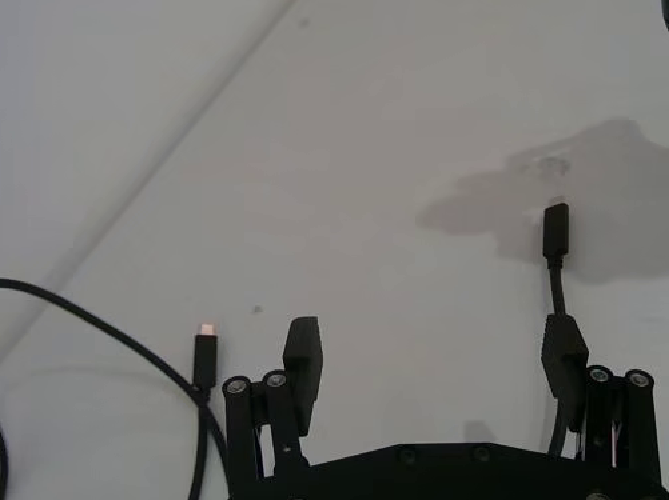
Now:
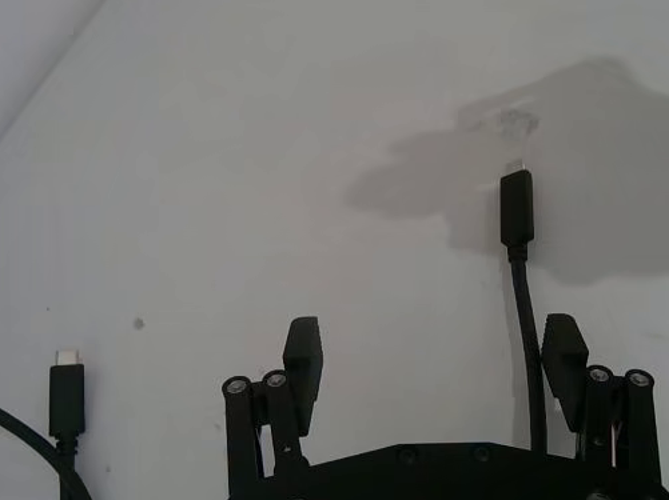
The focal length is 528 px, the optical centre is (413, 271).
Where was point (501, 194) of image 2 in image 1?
[544, 220]
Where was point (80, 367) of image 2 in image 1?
[215, 337]
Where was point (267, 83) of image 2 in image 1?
[365, 136]
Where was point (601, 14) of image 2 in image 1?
[623, 88]
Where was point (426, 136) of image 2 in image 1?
[485, 176]
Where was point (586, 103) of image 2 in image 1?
[608, 153]
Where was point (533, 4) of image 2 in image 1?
[571, 81]
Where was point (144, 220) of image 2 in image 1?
[266, 234]
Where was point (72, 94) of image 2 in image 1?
[214, 142]
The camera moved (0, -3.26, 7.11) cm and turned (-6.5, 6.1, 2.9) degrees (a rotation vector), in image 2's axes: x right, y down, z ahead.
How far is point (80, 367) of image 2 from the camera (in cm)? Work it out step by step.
Same point in image 1: (215, 337)
Lens distortion: small
Without the rotation = (215, 337) rotated by (6.5, -6.1, -2.9) degrees = (152, 290)
Shift in y = 290 - 367 = -77 px
Pixels from centre = 290 - 271 = 19 px
Depth = (focal length * move down - pixels from centre * move ahead) / shift = (528 * (-3.26) - 19 * 7.11) / (-77) = (-1721.28 - 135.09) / (-77) = -1856.37 / (-77) = 24.1 cm
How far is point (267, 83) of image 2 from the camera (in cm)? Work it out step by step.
Same point in image 1: (365, 136)
Lens distortion: small
Without the rotation = (365, 136) rotated by (6.5, -6.1, -2.9) degrees = (296, 71)
Shift in x = 296 - 267 = 29 px
Pixels from centre = 296 - 413 = -117 px
Depth = (focal length * move right - pixels from centre * move ahead) / shift = (528 * 0 - (-117) * 7.11) / 29 = (0 - (-831.87)) / 29 = 831.87 / 29 = 28.7 cm
